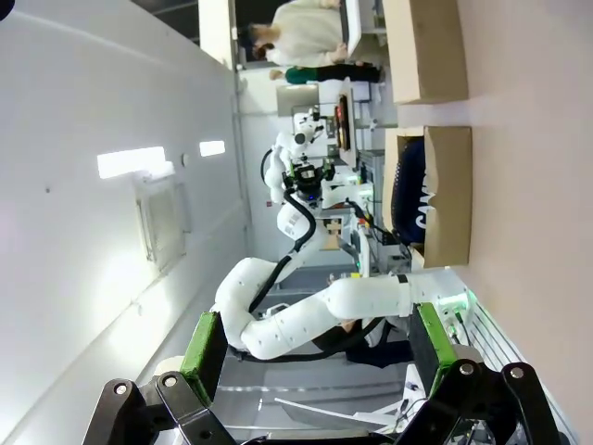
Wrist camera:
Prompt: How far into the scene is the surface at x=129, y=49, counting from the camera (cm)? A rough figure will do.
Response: About 237 cm from the camera.

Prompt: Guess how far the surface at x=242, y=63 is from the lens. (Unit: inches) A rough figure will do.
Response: It's about 216 in away.

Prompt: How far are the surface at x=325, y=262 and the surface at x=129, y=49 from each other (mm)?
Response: roughly 3835 mm

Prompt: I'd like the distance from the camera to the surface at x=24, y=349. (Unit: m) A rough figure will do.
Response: Roughly 1.23 m.

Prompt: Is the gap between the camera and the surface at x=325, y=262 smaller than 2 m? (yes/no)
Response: no

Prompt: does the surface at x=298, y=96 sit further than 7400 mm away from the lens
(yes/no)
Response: no

